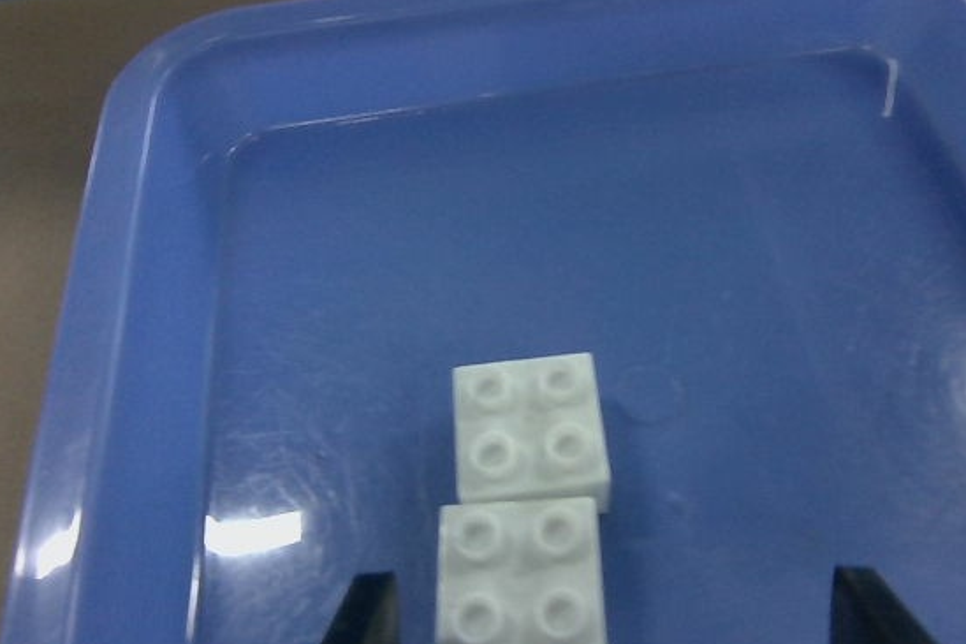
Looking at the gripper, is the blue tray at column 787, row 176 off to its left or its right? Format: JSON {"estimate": "right"}
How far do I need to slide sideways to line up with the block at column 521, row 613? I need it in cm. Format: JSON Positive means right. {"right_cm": -1.7}
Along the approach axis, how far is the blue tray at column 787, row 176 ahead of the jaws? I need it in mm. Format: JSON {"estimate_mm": 95}
